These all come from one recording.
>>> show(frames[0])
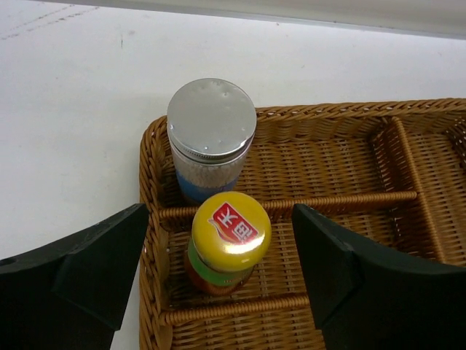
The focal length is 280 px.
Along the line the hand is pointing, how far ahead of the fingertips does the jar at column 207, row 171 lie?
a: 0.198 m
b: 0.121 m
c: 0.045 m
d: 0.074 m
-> c
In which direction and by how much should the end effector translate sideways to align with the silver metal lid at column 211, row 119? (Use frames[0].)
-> left by 0.005 m
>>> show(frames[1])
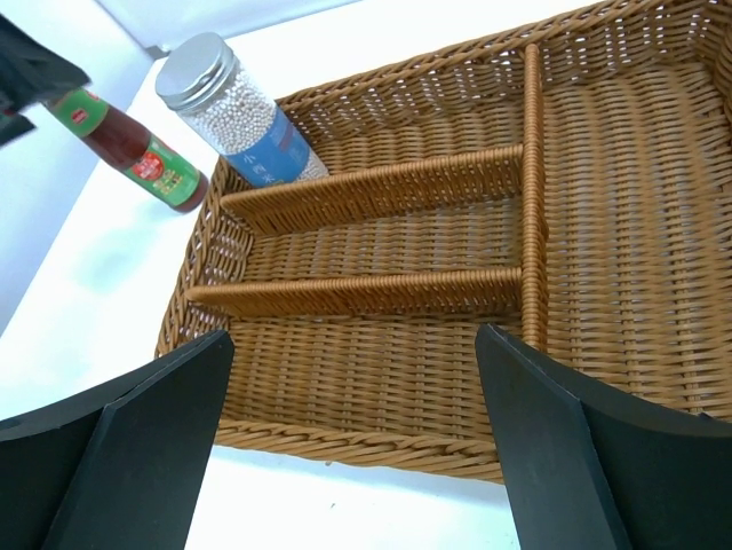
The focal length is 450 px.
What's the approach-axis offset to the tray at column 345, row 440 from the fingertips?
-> 0.008 m
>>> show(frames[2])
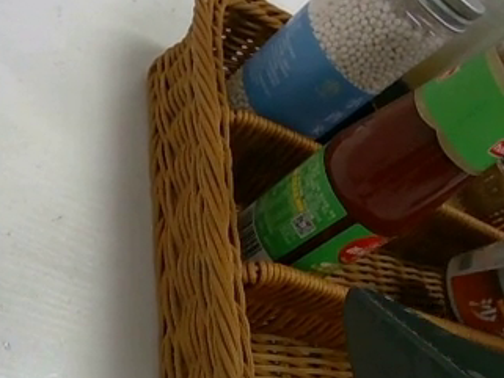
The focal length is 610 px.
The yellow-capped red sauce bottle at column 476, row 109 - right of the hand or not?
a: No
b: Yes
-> b
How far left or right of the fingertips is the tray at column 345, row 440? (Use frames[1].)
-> left by 0.008 m
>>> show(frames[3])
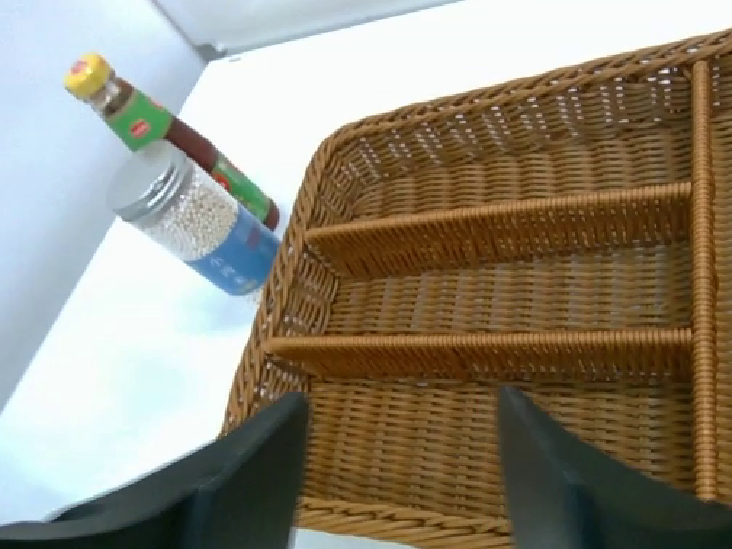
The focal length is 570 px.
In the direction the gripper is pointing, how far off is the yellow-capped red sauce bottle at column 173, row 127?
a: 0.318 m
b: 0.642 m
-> a
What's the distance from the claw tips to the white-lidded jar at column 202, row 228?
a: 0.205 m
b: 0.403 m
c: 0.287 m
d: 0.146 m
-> c
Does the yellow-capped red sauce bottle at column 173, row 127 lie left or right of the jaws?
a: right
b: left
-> b
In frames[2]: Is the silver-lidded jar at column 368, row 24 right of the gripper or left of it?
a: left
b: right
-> b
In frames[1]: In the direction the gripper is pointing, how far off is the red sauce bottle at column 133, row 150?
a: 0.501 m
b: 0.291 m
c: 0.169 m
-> b
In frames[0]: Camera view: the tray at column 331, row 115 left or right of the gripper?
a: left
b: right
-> b
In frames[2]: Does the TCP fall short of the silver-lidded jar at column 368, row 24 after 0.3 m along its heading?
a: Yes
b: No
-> b
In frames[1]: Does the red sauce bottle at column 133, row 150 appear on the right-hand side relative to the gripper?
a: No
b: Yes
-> a
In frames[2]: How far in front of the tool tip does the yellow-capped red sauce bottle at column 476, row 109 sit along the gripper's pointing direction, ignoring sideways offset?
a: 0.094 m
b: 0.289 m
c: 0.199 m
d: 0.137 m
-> a
